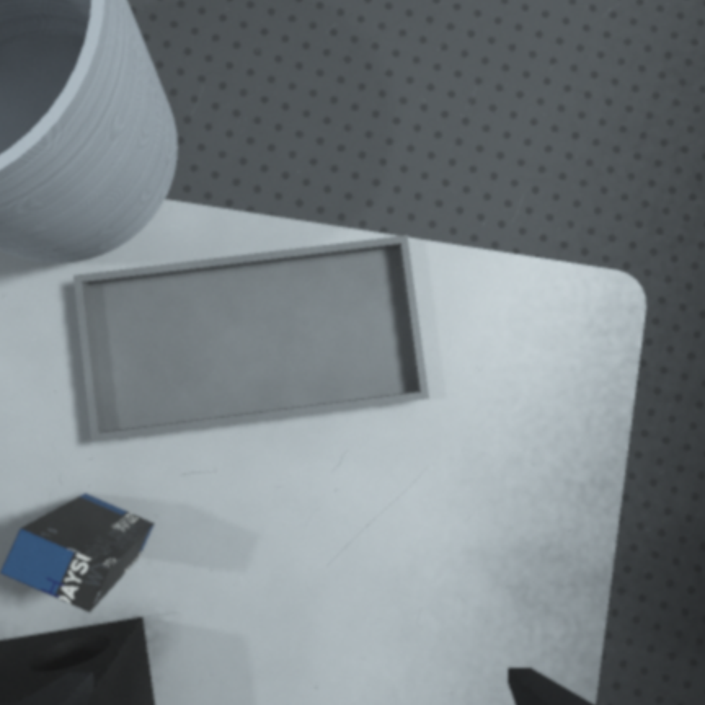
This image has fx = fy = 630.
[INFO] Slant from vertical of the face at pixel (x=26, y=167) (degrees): 2 deg
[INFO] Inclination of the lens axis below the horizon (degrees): 85 deg
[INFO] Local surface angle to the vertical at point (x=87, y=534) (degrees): 0 deg
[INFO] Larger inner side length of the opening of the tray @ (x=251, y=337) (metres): 0.161 m
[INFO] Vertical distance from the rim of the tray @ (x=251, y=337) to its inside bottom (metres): 0.011 m
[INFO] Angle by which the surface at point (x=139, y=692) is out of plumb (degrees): 0 deg
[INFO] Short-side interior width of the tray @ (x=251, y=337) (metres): 0.076 m
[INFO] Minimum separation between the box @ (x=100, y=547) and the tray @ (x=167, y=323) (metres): 0.028 m
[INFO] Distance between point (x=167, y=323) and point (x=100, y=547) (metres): 0.114 m
